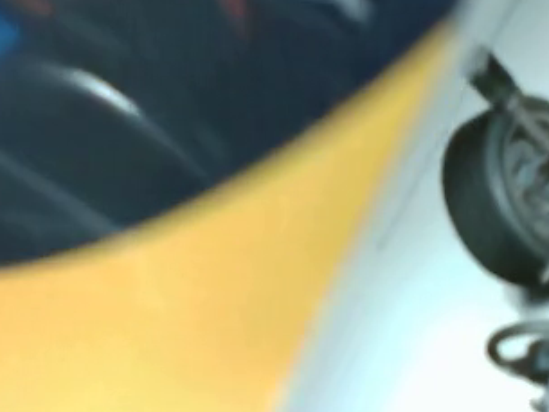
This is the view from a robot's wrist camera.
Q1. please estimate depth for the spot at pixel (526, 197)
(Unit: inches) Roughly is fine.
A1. 5 inches

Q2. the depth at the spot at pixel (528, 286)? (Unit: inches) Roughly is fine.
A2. 5 inches

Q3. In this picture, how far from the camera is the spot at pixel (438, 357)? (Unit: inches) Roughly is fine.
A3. 5 inches

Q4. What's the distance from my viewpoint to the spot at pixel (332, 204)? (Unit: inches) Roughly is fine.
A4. 5 inches

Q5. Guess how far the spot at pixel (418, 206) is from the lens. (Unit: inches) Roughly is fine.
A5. 5 inches

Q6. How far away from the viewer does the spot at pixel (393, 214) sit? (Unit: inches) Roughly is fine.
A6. 5 inches

